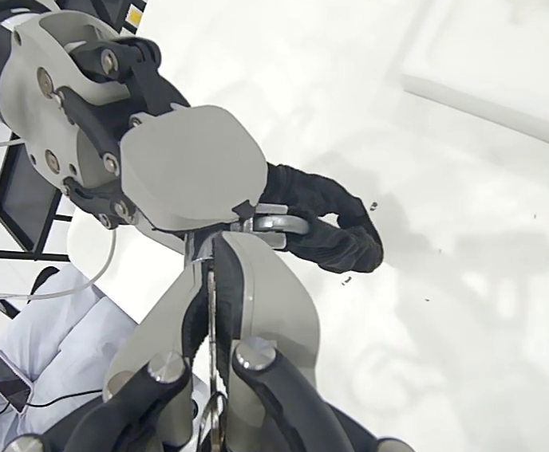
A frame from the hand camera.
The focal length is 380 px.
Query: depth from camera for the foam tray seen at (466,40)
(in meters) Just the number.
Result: 0.357
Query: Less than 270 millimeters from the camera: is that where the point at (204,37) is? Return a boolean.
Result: False
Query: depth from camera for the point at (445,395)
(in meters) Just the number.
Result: 0.358
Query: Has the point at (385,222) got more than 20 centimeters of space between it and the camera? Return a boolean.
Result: True
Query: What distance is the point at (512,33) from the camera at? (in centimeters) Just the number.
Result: 34.3
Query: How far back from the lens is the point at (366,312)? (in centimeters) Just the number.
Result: 40.1
